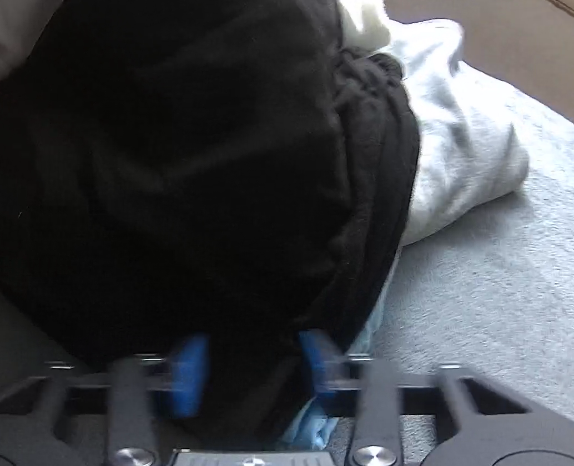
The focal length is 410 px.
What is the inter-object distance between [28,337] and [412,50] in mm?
365

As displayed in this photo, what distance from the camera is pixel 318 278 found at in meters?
0.14

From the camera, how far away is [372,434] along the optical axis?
6.4 cm

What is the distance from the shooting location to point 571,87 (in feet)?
3.04

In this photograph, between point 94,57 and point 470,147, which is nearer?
point 94,57

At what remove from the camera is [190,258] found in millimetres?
131

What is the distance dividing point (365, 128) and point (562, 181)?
0.935 feet

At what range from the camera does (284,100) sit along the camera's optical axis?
153mm

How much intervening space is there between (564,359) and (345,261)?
0.17 metres

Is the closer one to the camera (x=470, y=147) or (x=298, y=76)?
(x=298, y=76)

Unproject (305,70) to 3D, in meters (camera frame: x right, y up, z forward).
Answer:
(0.008, 0.067, 0.161)

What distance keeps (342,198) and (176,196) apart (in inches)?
2.35

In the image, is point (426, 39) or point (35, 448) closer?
point (35, 448)

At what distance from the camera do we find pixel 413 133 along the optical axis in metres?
0.19

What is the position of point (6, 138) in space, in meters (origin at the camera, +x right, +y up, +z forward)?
(-0.112, 0.039, 0.135)

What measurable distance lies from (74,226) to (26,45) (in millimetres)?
129

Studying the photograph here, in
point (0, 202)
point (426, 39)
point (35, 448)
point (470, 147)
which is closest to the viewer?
point (35, 448)

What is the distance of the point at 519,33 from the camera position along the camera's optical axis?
2.988ft

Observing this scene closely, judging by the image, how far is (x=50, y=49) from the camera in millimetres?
162

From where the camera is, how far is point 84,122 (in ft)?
0.48

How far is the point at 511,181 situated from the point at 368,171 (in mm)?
186

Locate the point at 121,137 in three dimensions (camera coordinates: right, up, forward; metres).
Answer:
(-0.063, 0.037, 0.146)

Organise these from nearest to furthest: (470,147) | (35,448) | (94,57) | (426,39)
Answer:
(35,448)
(94,57)
(470,147)
(426,39)
